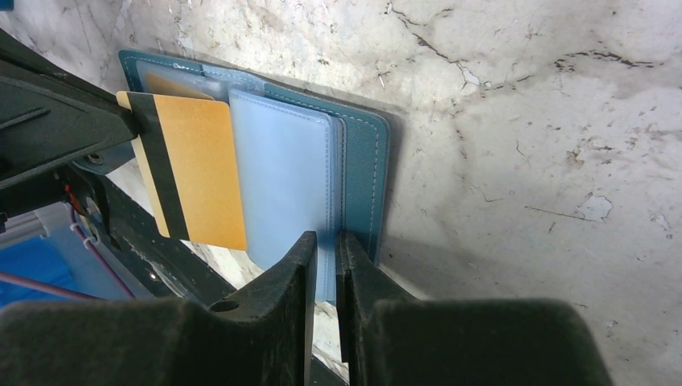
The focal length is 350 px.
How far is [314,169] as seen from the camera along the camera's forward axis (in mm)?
137

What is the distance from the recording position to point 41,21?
273 millimetres

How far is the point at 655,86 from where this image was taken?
0.250 feet

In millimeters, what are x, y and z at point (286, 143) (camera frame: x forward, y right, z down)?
(139, -23, -21)

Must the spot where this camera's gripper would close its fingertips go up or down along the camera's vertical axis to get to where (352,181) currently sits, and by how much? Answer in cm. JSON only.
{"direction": "up", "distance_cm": 2.4}

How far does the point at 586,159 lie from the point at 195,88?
154mm

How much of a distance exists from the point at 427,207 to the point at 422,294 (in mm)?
40

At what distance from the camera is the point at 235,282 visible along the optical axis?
0.24m

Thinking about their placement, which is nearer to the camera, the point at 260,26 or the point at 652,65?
the point at 652,65

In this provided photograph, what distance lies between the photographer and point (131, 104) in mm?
160

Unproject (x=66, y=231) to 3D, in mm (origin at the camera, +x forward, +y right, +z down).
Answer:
(548, -441, 57)

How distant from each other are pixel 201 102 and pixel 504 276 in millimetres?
141

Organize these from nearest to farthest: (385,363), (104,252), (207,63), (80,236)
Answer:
(385,363) → (207,63) → (104,252) → (80,236)

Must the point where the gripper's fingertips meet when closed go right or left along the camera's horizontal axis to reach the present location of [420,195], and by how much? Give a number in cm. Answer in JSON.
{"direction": "right", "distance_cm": 3.4}

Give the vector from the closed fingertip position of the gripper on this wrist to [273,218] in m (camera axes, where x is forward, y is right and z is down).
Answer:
(0.016, -0.027, -0.007)

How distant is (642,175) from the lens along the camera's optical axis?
0.08 meters

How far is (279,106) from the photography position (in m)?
0.13

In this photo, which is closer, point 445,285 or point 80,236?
point 445,285

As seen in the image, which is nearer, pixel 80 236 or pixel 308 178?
pixel 308 178

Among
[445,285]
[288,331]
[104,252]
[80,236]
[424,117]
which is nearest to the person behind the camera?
[288,331]

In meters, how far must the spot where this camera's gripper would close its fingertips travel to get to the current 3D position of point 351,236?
0.02

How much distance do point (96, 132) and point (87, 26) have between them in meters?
0.12

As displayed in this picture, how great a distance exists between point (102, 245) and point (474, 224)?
0.47 meters

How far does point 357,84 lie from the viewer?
0.399 ft

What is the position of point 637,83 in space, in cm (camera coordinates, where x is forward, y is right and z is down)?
(7.8, 6.6, -2.5)

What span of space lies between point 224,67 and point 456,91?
0.355ft

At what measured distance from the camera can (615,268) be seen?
0.312ft
